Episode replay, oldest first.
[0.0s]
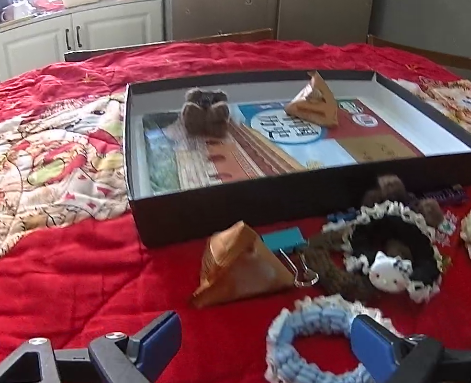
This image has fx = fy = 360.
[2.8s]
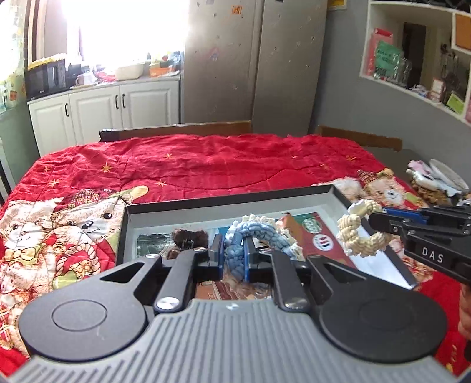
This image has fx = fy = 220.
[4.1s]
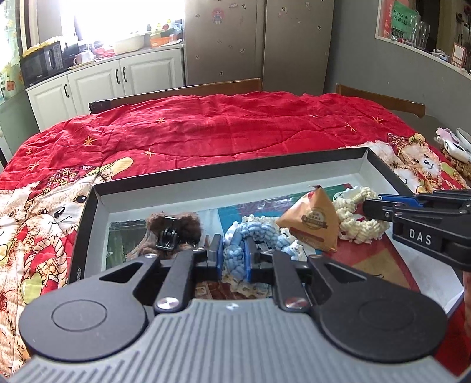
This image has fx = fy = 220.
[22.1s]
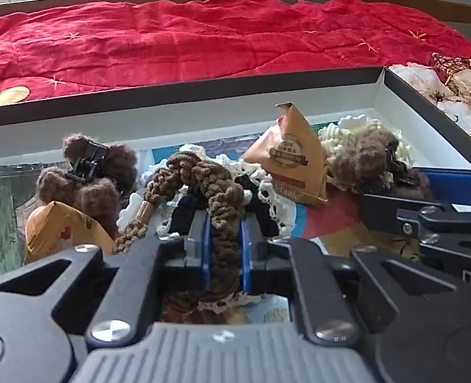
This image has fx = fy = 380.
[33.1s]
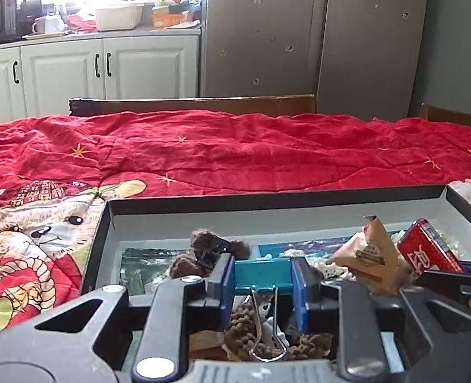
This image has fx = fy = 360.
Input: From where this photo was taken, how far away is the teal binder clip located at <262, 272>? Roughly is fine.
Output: That's 14 cm.
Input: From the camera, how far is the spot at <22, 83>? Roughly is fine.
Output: It's 151 cm away.
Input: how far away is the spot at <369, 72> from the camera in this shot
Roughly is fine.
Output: The spot at <369, 72> sits about 135 cm away.
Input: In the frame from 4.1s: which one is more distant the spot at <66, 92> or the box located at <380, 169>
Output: The spot at <66, 92> is the more distant one.
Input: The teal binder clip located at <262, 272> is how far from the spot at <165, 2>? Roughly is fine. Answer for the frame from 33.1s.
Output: Roughly 181 cm.
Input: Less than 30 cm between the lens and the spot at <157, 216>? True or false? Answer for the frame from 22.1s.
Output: true
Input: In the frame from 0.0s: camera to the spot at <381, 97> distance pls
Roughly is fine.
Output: I'd say 43 cm.
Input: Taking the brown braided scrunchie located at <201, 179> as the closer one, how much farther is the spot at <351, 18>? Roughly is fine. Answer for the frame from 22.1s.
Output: Depth difference is 32 cm.
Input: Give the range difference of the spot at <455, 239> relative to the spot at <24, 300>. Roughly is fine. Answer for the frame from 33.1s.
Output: My estimate is 7 cm.
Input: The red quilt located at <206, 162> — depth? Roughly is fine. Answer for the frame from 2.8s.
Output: Its depth is about 42 cm.
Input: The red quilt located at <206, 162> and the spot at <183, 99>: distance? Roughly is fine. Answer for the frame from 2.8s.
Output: Around 95 cm.
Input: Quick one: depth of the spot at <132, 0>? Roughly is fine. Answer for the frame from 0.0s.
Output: Somewhere near 151 cm.
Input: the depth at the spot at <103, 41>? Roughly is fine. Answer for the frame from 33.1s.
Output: Looks like 149 cm.
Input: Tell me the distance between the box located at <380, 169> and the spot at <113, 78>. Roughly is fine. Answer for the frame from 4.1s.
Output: It's about 165 cm.
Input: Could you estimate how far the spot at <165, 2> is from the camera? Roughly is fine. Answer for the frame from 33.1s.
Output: Looks like 162 cm.
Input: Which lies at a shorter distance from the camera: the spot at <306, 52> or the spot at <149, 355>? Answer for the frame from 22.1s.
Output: Should be the spot at <149, 355>.
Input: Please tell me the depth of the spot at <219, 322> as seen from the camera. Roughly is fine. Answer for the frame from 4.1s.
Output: 5 cm from the camera.
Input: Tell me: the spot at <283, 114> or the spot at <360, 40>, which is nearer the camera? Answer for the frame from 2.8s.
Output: The spot at <360, 40>.
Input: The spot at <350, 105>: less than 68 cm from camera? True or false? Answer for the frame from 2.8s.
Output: false
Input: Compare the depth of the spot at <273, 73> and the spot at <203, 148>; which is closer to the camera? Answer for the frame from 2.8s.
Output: The spot at <203, 148> is nearer.
